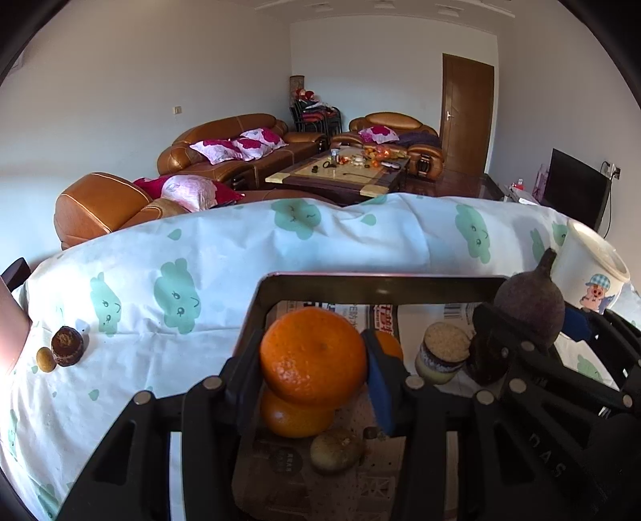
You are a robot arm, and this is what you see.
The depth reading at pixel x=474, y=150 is 308 cm.
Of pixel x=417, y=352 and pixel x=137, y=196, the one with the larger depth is pixel x=137, y=196.
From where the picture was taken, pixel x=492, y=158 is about 297 cm away.
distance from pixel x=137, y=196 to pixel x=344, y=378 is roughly 116 cm
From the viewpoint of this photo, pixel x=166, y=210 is 87 cm away.
